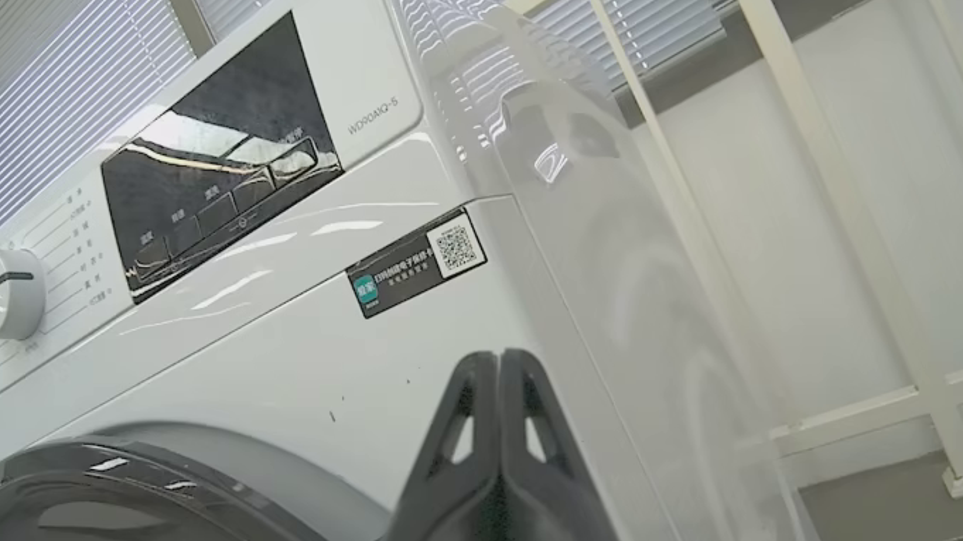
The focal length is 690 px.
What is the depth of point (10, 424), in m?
0.428
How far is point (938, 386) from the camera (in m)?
1.030
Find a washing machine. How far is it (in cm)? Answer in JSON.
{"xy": [252, 346], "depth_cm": 33.0}
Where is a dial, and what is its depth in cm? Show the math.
Position in the image: (13, 293)
Edges: (8, 249), (8, 338)
Span in the image = 338 - 249 = 89 px
Actual span ~ 5.2 cm
Depth = focal length * actual span / span in the image = 690 * 5.2 / 89 = 40.3 cm
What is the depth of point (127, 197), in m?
0.363
